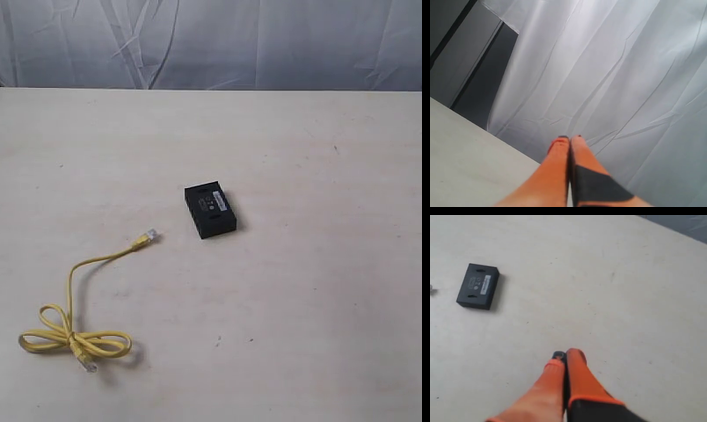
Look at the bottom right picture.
[request] Say whether the point at (676,235) sits closer to the lens than the point at (531,352) does.
A) No
B) Yes
[reply] A
[request] Give me the range from the camera to the box @ (478,286).
A) 74.8 cm
B) 265.7 cm
C) 140.9 cm
D) 39.7 cm
[reply] D
[request] How far are the box @ (478,286) and the point at (581,226) from each other?
A) 124.0 cm
B) 24.3 cm
C) 41.9 cm
D) 72.0 cm
[reply] B
[request] Depth estimate for the point at (581,226), please.
A) 24.5 cm
B) 45.5 cm
C) 157.1 cm
D) 84.5 cm
[reply] B
[request] how far the point at (602,341) from the point at (562,304)
A) 5.3 cm
B) 9.9 cm
[reply] B
[request] The point at (531,352) from the point at (676,235), distance?
A) 24.6 cm
B) 37.7 cm
C) 16.0 cm
D) 57.8 cm
[reply] B
[request] Camera distance of the point at (603,339)?
A) 66.8 cm
B) 37.6 cm
[reply] B
[request] Find the distance between the point at (562,304) and the camera.
A) 39.8 cm
B) 87.2 cm
[reply] A
